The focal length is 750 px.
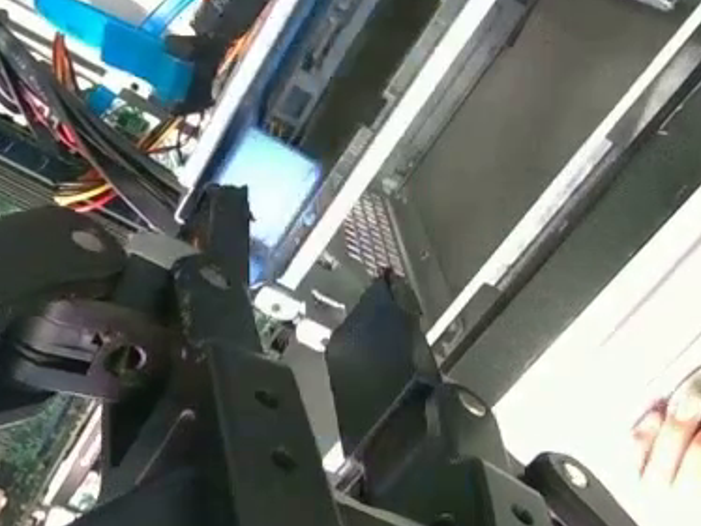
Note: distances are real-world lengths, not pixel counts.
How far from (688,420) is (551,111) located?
244 mm

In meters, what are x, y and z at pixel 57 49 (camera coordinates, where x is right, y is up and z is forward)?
(-0.112, 0.082, 0.276)

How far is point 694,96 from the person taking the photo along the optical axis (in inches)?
6.96

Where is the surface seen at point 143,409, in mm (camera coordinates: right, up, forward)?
(-30, -21, 104)

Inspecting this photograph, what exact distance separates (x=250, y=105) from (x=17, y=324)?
0.12 m

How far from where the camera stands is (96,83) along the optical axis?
280mm

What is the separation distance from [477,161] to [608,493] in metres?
0.19

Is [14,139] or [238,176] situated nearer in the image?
[238,176]

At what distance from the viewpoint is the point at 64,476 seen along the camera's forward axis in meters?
0.33

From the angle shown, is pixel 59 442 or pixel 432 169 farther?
pixel 59 442

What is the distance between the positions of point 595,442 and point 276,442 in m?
0.42

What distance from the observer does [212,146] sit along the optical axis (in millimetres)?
198

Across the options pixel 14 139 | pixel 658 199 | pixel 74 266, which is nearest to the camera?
pixel 74 266

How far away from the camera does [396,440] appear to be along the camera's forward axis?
0.391 ft

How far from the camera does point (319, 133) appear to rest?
0.640ft

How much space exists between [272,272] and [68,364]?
4.57 inches

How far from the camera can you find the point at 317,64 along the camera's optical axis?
187mm

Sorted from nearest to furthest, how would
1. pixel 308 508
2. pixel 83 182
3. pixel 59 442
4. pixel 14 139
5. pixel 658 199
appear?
pixel 308 508 → pixel 658 199 → pixel 83 182 → pixel 14 139 → pixel 59 442

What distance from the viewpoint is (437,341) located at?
20.8 centimetres

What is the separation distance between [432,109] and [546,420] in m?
0.20

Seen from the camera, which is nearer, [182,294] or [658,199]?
[182,294]

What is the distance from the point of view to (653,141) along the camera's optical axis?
0.594 feet

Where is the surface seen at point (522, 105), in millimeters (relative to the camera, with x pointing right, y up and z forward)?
(60, 55, 277)
